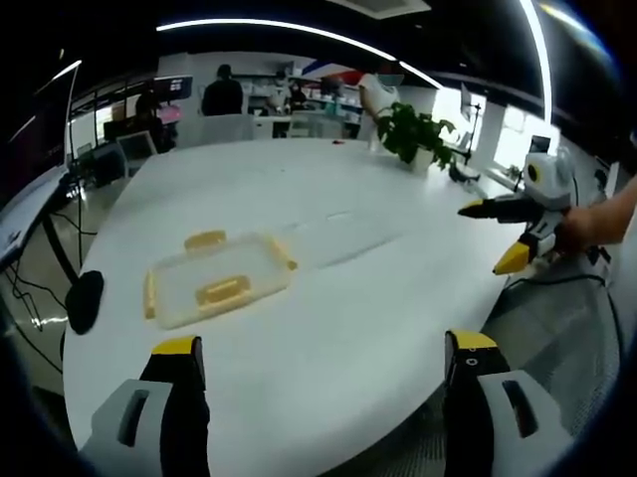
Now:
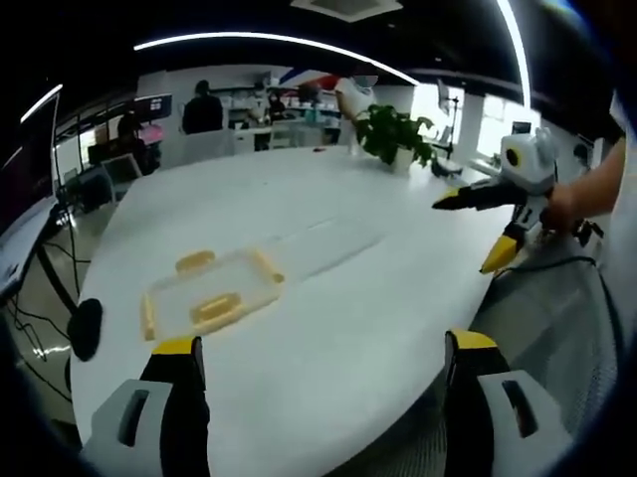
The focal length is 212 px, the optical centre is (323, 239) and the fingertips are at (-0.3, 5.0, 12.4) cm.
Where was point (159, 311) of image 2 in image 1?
[163, 290]
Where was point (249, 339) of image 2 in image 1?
[256, 326]
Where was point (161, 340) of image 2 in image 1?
[162, 329]
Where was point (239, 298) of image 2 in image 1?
[248, 282]
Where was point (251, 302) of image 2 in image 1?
[261, 288]
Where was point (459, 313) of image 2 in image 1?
[465, 319]
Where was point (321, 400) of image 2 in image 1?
[323, 397]
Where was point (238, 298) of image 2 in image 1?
[248, 282]
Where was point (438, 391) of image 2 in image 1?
[439, 398]
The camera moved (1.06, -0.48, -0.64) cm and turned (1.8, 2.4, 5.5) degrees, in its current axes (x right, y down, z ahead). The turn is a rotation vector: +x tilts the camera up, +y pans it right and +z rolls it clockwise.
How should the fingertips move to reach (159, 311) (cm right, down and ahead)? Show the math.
Match in image 1: (163, 290)
Lens distortion: too large to triangulate
Depth ≈ 19.8 cm
Right of the camera ≈ -21.1 cm
Down from the camera ≈ 9.2 cm
Offset = (right, down, depth) − fingertips = (-21.1, 9.2, 19.8) − (-0.3, 5.0, 12.4) = (-20.8, 4.2, 7.4) cm
Between the fingers? no
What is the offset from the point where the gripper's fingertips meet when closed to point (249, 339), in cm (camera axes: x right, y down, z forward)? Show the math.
Match in image 1: (256, 326)
Lens distortion: too large to triangulate
Depth ≈ 19.6 cm
Right of the camera ≈ -7.9 cm
Down from the camera ≈ 10.6 cm
Offset = (right, down, depth) − fingertips = (-7.9, 10.6, 19.6) − (-0.3, 5.0, 12.4) = (-7.6, 5.6, 7.2) cm
Between the fingers? no
